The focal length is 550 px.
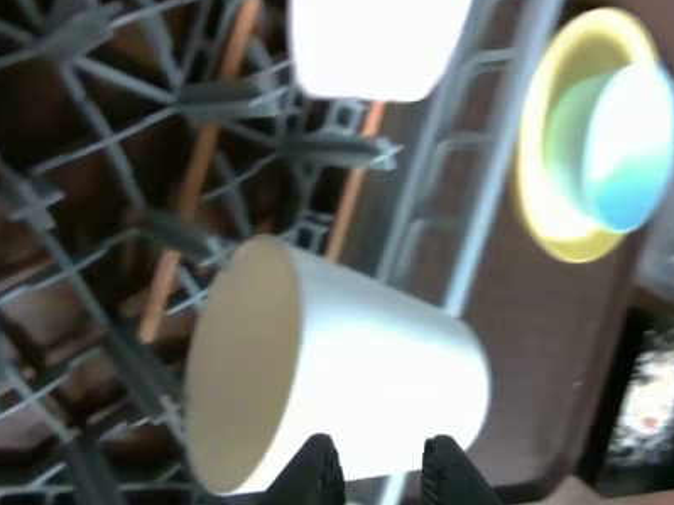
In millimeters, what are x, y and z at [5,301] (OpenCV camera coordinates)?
(-130, 20, 223)

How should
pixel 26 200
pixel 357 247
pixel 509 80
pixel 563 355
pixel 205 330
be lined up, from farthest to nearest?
pixel 563 355
pixel 357 247
pixel 509 80
pixel 205 330
pixel 26 200

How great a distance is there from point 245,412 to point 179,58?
163mm

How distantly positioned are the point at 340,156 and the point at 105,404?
0.521 feet

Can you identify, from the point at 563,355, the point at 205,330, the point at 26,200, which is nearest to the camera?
the point at 26,200

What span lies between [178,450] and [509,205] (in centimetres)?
26.8

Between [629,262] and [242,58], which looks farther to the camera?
[629,262]

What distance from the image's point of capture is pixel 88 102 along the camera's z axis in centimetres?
22.1

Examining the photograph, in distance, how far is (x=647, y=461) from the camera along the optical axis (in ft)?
1.998

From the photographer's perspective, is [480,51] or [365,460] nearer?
[365,460]

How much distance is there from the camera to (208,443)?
161 mm

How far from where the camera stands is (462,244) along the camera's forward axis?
237 mm

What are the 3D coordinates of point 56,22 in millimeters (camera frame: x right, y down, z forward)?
(-104, -85, 212)

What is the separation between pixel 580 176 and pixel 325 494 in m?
0.339

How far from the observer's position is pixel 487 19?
0.260 meters

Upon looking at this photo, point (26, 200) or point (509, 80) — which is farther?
point (509, 80)

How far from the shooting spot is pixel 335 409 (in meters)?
0.140

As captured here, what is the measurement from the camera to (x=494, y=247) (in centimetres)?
39.1

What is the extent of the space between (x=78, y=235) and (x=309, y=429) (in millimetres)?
154

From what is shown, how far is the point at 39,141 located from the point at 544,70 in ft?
1.019

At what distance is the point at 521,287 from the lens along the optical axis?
41.6 centimetres

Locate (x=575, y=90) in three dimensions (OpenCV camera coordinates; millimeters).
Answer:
(169, -115, 380)

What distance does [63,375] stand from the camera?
22.9cm
